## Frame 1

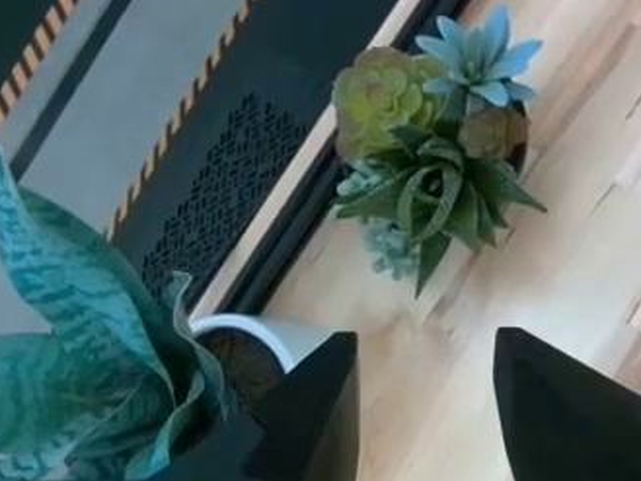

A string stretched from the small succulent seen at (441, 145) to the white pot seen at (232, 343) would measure 0.16 meters.
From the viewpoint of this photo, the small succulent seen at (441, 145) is 0.28 meters away.
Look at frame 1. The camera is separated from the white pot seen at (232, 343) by 0.35 meters.
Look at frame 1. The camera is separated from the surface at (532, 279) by 0.35 meters.
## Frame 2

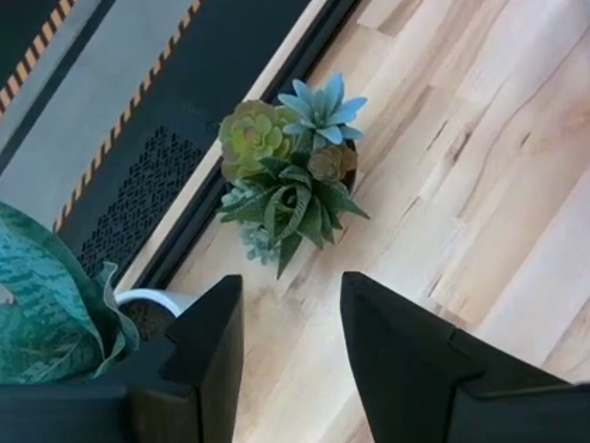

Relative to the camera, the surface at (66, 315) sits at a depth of 0.26 meters.
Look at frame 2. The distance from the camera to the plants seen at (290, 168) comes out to 0.28 meters.
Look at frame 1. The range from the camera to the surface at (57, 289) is 0.26 meters.
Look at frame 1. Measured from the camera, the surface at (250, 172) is 0.80 meters away.
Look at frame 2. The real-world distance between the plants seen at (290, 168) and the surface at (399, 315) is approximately 0.21 meters.
